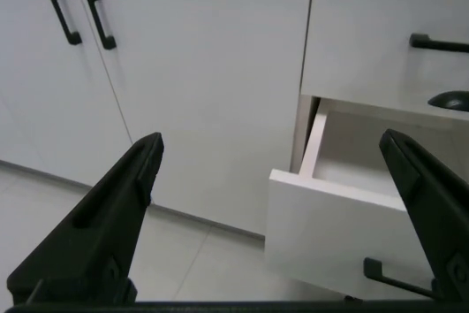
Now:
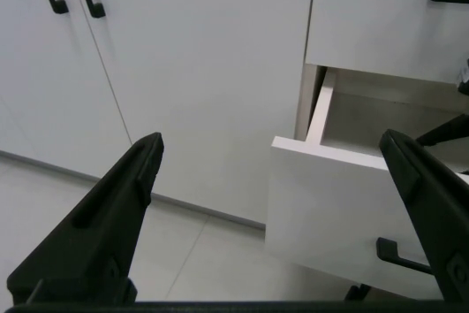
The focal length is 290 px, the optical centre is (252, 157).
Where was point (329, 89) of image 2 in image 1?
[323, 116]
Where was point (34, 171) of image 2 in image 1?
[41, 182]
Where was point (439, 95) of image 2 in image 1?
[427, 115]
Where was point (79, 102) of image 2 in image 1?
[88, 121]
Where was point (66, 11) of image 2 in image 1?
[80, 41]
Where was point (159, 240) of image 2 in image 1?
[163, 249]
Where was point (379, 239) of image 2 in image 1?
[366, 259]
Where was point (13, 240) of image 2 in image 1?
[23, 249]
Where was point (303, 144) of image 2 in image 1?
[297, 177]
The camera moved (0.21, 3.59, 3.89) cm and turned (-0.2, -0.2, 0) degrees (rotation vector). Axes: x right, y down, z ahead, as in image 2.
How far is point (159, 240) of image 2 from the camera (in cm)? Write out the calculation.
In image 1: (163, 249)
Lens distortion: small
Without the rotation = (163, 249) rotated by (0.2, 0.2, 0) degrees = (164, 248)
Shift in y = 248 - 240 = 8 px, too small to triangulate
Depth by eye ≈ 76.4 cm
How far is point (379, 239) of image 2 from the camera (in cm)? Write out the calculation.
In image 1: (366, 259)
Lens distortion: small
Without the rotation = (366, 259) rotated by (0.2, 0.2, 0) degrees = (367, 258)
Shift in y = 258 - 239 = 19 px
Pixels from centre = 258 - 157 = 101 px
Depth = (focal length * move down - pixels from centre * move ahead) / shift = (290 * 3.59 - 101 * 3.89) / 19 = (1041.1 - 392.89) / 19 = 648.21 / 19 = 34.1 cm
